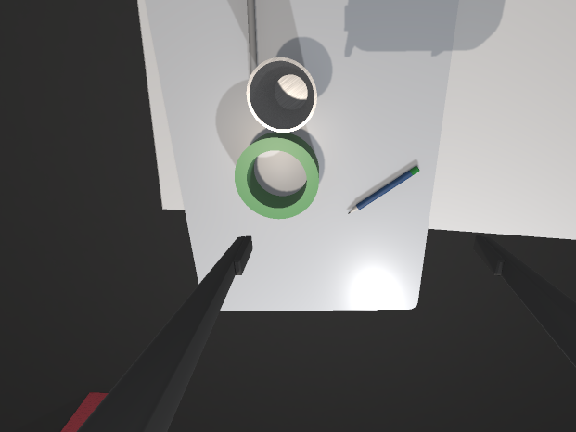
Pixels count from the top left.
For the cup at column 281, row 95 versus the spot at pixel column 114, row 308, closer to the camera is the cup at column 281, row 95.
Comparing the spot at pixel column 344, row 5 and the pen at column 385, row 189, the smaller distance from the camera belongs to the spot at pixel column 344, row 5.
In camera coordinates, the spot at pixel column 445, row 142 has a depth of 41.6 centimetres.
